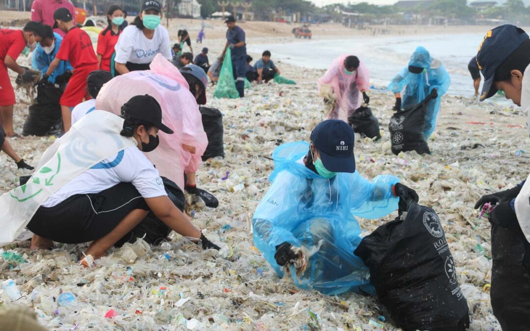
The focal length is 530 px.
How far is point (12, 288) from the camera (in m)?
2.76
